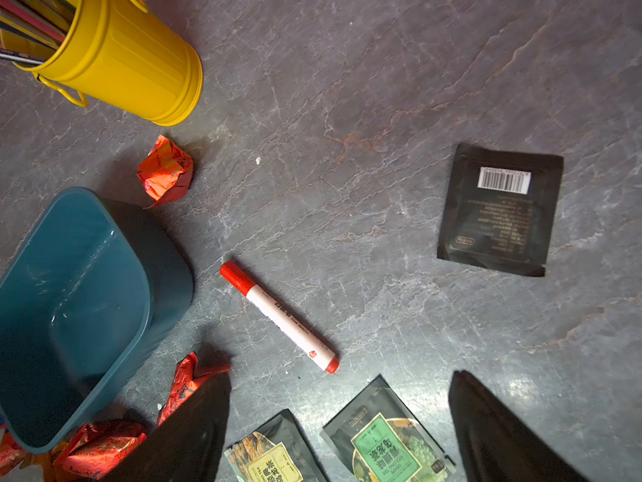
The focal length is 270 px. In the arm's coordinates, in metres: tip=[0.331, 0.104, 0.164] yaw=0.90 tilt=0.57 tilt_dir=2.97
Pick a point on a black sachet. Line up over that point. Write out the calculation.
Black sachet: at (499, 209)
Where the gripper would land: (388, 304)
Gap right in the image ≈ 0.089 m
Gap up in the image ≈ 0.077 m
Image right, in the arm's axes = (cos(yaw), sin(yaw)) = (cos(0.90), sin(0.90)) = (0.622, 0.783)
Image up, in the arm's axes = (-sin(yaw), cos(yaw)) = (-0.783, 0.622)
Move = gap right × image right + gap up × image up = 0.089 × (0.622, 0.783) + 0.077 × (-0.783, 0.622) = (-0.005, 0.118) m
New position = tip + move = (0.331, 0.104) + (-0.005, 0.118) = (0.326, 0.222) m
Length of the move = √((-0.005)² + 0.118²) = 0.118 m
Lined up already (within 0.02 m)? 0.118 ≥ 0.02, so no
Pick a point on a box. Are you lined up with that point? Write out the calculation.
Box: at (60, 313)
Where the gripper would land: (388, 304)
Gap right in the image ≈ -0.416 m
Gap up in the image ≈ -0.035 m
Image right, in the arm's axes = (cos(yaw), sin(yaw)) = (cos(0.90), sin(0.90)) = (0.622, 0.783)
Image up, in the arm's axes = (-sin(yaw), cos(yaw)) = (-0.783, 0.622)
Move = gap right × image right + gap up × image up = -0.416 × (0.622, 0.783) + (-0.035) × (-0.783, 0.622) = (-0.231, -0.347) m
New position = tip + move = (0.331, 0.104) + (-0.231, -0.347) = (0.100, -0.243) m
Length of the move = √((-0.231)² + (-0.347)²) = 0.417 m
Lined up (within 0.02 m)? 0.417 ≥ 0.02, so no
